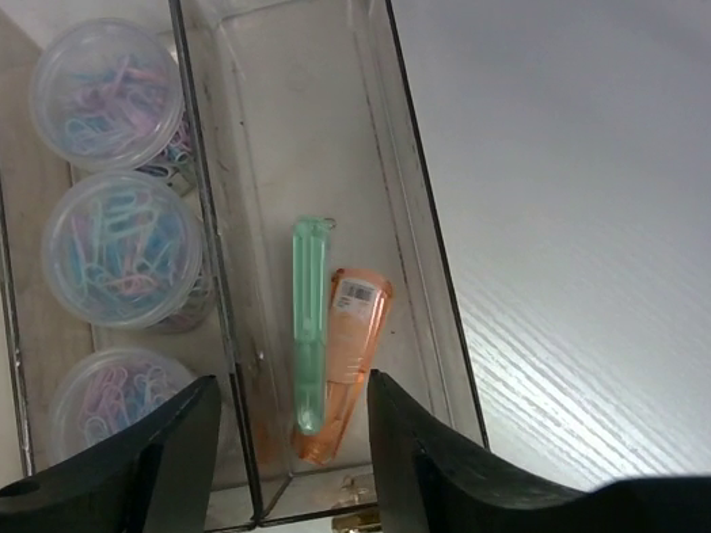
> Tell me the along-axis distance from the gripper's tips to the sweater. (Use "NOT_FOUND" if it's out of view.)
NOT_FOUND
> Where in the image can you see an orange stick? (Use "NOT_FOUND" if it's out of view.)
(346,360)
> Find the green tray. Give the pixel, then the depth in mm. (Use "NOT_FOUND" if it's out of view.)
NOT_FOUND
> Is a green stick in the frame? Reply YES or NO.
YES
